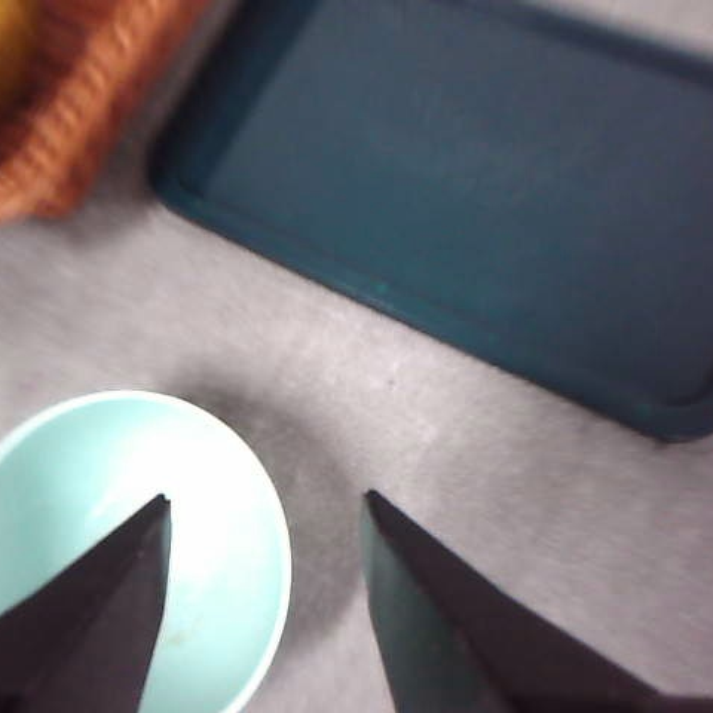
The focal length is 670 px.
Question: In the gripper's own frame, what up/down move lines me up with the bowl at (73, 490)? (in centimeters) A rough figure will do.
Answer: down: 7

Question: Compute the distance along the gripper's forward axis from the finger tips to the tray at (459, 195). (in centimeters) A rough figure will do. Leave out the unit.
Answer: 19

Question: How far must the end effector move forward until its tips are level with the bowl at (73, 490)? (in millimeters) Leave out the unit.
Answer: 124

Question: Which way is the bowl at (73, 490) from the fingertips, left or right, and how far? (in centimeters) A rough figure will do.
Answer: left: 8

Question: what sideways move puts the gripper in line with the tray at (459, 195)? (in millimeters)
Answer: right: 85

